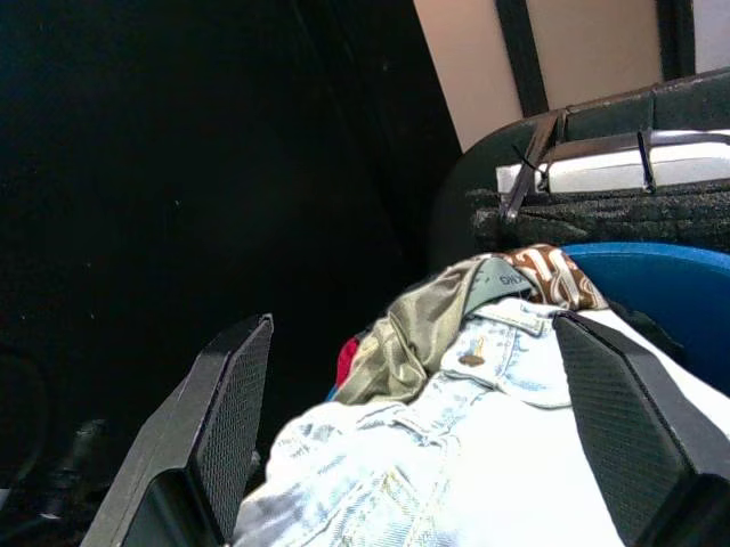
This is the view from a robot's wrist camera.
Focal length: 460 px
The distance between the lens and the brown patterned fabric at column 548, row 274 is 12.7 inches.
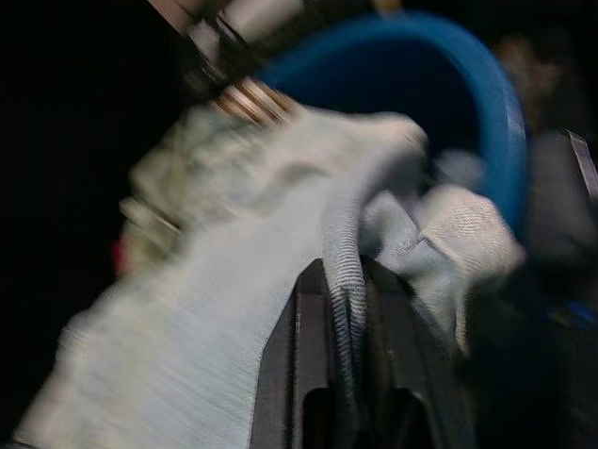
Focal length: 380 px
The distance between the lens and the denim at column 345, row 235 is 3.9 inches.
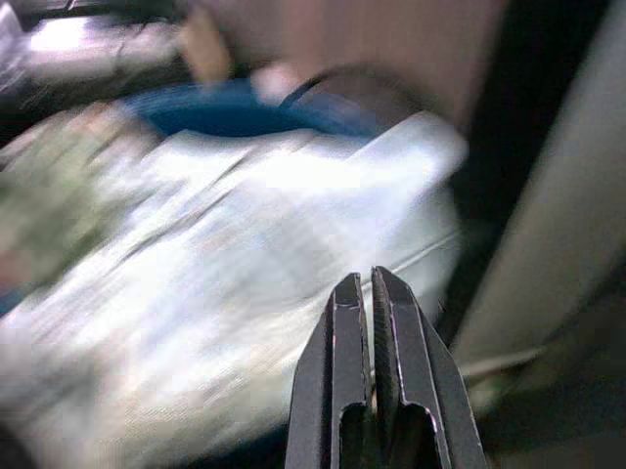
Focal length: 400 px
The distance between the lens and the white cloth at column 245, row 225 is 9.5 inches.
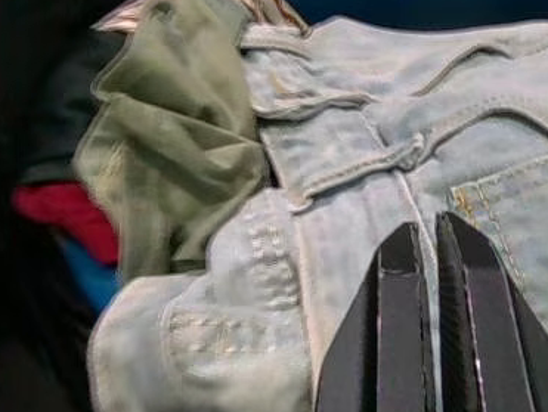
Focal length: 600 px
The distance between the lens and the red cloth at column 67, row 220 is 9.0 inches.
